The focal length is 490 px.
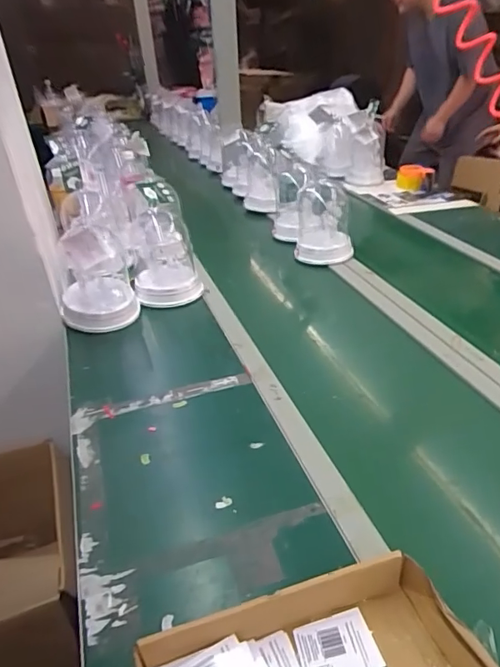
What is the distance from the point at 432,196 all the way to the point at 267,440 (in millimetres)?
1529

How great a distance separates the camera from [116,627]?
1.558ft

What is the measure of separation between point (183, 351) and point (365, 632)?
0.63 m

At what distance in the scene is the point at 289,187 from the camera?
61.75 inches

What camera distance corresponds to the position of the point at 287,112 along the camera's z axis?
2.63 m

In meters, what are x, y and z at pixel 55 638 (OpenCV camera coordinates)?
(-0.301, 0.471, 0.722)

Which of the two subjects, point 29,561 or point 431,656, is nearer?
point 431,656

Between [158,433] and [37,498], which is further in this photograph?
[37,498]

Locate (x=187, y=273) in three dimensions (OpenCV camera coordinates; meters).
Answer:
(-0.139, -0.129, 1.155)

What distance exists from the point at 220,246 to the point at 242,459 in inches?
80.67

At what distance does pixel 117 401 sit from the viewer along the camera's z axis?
82.0cm

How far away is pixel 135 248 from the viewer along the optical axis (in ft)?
4.52

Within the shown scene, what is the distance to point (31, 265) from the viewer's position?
101.5cm

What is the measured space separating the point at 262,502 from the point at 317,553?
101 mm

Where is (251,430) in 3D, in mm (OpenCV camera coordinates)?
(3, 150, 734)

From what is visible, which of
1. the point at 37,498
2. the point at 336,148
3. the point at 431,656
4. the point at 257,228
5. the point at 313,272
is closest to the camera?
the point at 431,656

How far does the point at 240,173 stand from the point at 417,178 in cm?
69.7

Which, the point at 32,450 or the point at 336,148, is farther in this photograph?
the point at 336,148

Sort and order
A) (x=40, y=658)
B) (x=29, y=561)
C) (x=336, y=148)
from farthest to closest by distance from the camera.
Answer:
(x=336, y=148), (x=29, y=561), (x=40, y=658)

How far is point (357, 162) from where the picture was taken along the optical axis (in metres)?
2.08

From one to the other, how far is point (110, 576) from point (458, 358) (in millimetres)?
679

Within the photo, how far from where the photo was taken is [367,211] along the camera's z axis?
72.39 inches

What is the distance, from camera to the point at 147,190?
110.5 cm
